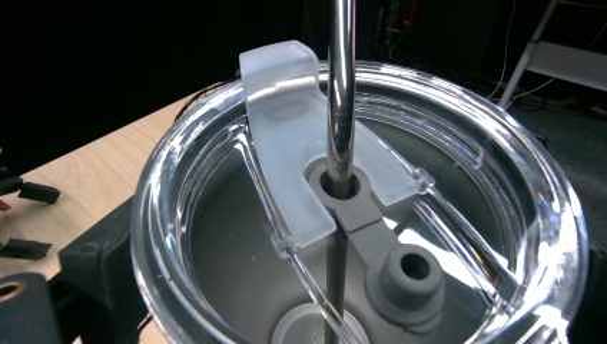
I need to know: is the point at <513, 89> over 0.68m from the camera? Answer: Yes.
Of the point at <457, 56> and the point at <22, 270>, which has the smaller depth? Answer: point at <22, 270>
The point at <573, 76> is how far from the camera? Answer in meters. Just the number. Answer: 1.46
